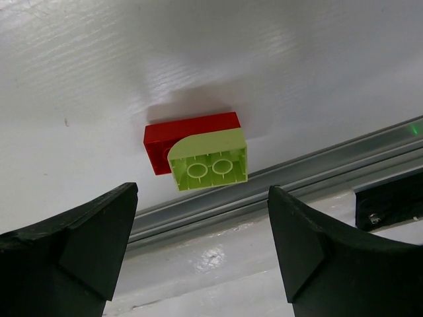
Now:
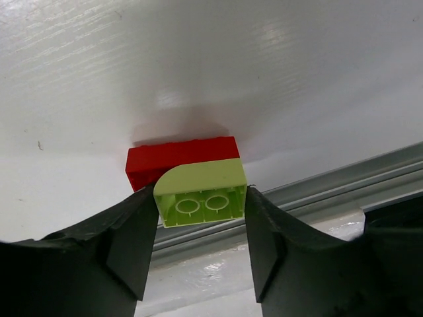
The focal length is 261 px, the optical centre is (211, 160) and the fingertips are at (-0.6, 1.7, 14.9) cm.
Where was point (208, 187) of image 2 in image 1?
[213, 151]
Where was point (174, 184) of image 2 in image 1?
[184, 151]
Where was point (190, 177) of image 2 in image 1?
[197, 144]
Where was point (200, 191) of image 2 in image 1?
[207, 154]
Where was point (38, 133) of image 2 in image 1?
[66, 111]
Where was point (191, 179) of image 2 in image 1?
[198, 146]
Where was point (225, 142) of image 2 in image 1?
[227, 116]
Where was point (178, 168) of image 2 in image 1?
[187, 137]
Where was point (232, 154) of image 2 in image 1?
[234, 125]
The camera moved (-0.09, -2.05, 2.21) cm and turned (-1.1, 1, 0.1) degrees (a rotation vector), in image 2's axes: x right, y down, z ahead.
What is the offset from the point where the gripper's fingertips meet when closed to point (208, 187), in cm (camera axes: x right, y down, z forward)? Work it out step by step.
Same point in image 1: (213, 151)
Lens distortion: small
Corrected for the turn = (213, 151) rotated by (1.1, -1, -0.1) degrees = (208, 146)
Shift in y = 146 - 187 = -41 px
Pixels from centre = 146 - 160 = -14 px
Depth = (focal length · move down - pixels from centre · move ahead) / shift = (261 · (-2.05) - (-14) · 2.21) / (-41) = (-535.05 - (-30.94)) / (-41) = -504.11 / (-41) = 12.3 cm
Right of the camera = (x - centre x) · depth / focal length = (208 - 211) · 12.3 / 261 = -0.1 cm
Down from the camera = (y - centre y) · depth / focal length = (187 - 160) · 12.3 / 261 = 1.3 cm
Offset = (right, down, depth) - fingertips = (-0.1, 1.3, 12.3) - (-0.6, 1.7, 14.9) = (0.5, -0.4, -2.6) cm
Between the fingers? no
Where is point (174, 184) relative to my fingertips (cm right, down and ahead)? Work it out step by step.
Same point in image 1: (184, 151)
Lens distortion: small
Corrected for the turn = (184, 151) rotated by (1.1, -1, -0.1) degrees = (179, 146)
Shift in y = 146 - 184 = -38 px
Pixels from centre = 146 - 160 = -14 px
Depth = (focal length · move down - pixels from centre · move ahead) / shift = (261 · (-2.05) - (-14) · 2.21) / (-38) = (-535.05 - (-30.94)) / (-38) = -504.11 / (-38) = 13.3 cm
Right of the camera = (x - centre x) · depth / focal length = (174 - 211) · 13.3 / 261 = -1.9 cm
Down from the camera = (y - centre y) · depth / focal length = (184 - 160) · 13.3 / 261 = 1.2 cm
Offset = (right, down, depth) - fingertips = (-1.9, 1.2, 13.3) - (-0.6, 1.7, 14.9) = (-1.3, -0.5, -1.6) cm
Between the fingers? maybe
